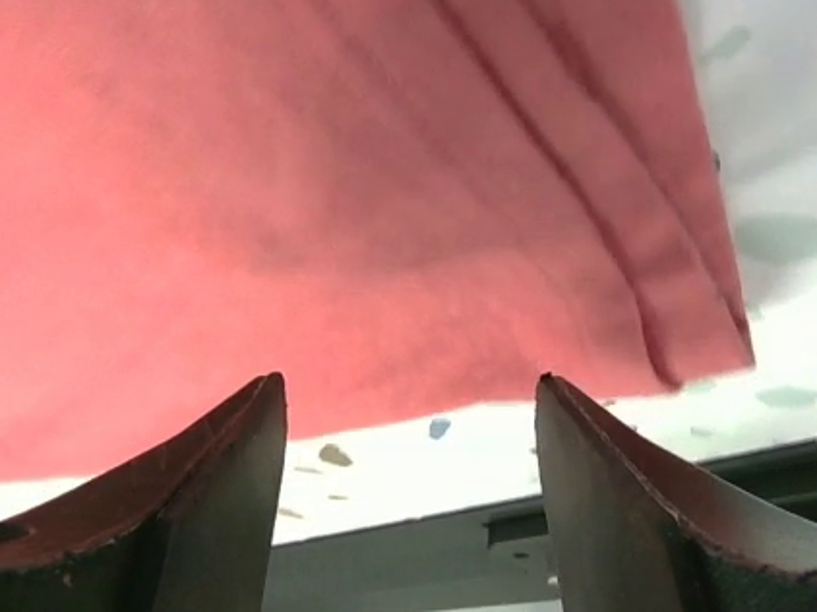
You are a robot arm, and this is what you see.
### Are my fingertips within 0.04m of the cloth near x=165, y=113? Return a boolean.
false

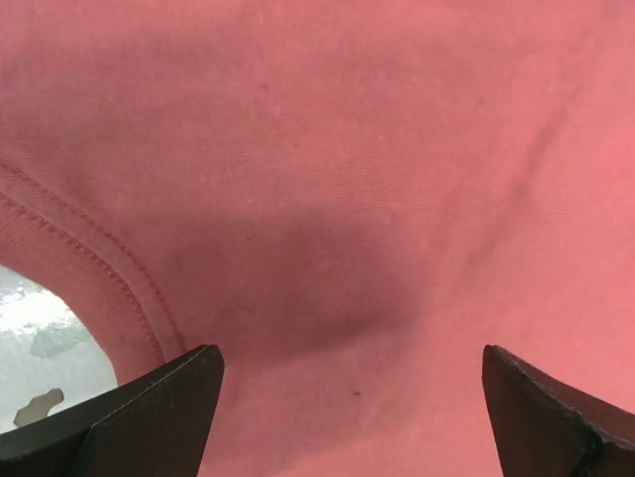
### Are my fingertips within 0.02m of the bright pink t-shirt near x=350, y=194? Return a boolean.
false

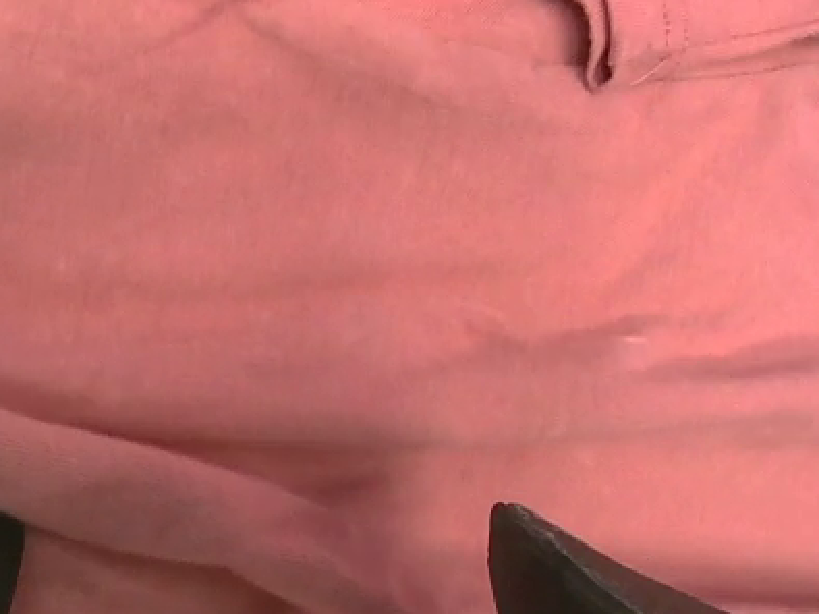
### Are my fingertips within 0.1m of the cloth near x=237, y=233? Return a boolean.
true

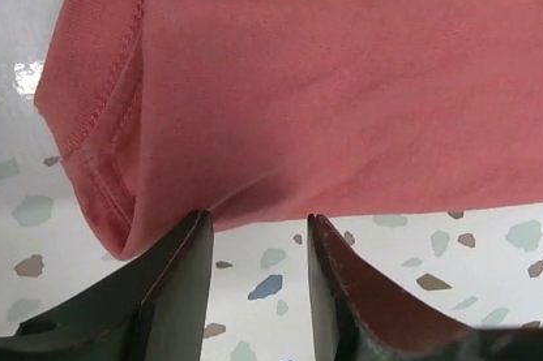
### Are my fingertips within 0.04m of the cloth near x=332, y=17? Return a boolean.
false

